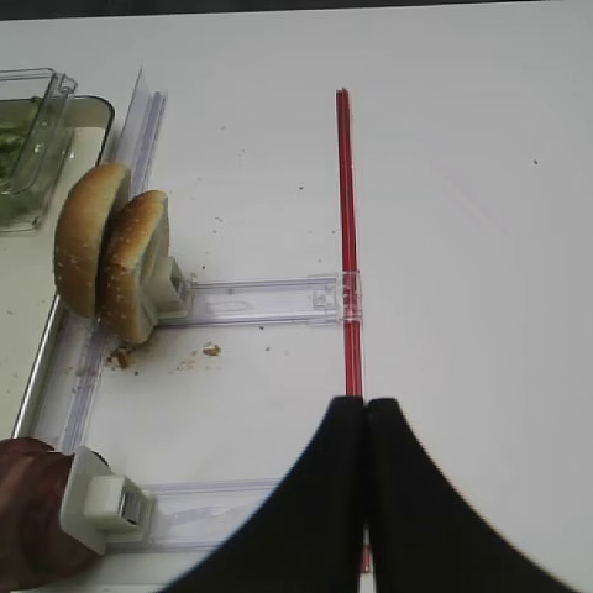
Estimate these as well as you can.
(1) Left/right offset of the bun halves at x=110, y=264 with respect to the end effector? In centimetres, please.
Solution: 13.1 centimetres to the left.
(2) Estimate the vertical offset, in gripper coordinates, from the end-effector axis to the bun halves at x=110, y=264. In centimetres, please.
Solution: 4.1 centimetres down.
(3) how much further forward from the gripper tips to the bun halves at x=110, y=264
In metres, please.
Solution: Roughly 0.191 metres.
